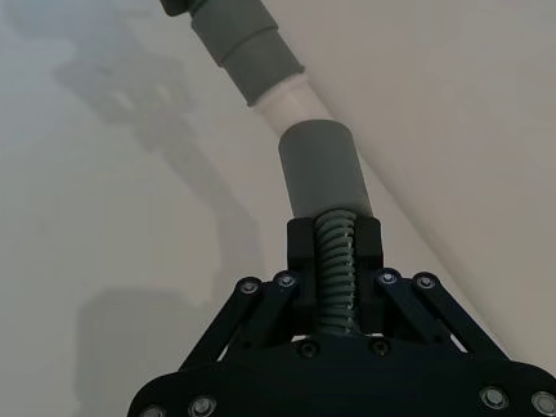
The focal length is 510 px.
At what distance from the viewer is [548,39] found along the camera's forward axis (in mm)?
342

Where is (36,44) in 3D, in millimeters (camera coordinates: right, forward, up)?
(-169, 358, 115)

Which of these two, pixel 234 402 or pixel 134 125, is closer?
pixel 234 402

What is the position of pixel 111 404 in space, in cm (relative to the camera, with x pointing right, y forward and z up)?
(-8.1, 26.0, -9.6)

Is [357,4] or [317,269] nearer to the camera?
[317,269]

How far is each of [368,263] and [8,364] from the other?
20.2 centimetres

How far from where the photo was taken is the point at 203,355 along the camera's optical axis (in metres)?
0.13

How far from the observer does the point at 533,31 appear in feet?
1.14

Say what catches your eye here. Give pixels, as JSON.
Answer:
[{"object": "socket", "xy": [318, 164]}]

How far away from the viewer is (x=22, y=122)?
1.057 feet

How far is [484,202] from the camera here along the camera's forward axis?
0.40m

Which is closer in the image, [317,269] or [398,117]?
[317,269]

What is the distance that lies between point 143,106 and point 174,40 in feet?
0.29

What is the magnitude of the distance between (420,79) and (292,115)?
0.956 feet

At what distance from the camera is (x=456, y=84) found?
1.321 ft

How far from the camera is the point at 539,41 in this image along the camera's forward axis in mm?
346

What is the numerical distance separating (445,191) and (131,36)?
0.932 ft

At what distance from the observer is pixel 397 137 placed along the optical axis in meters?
0.45
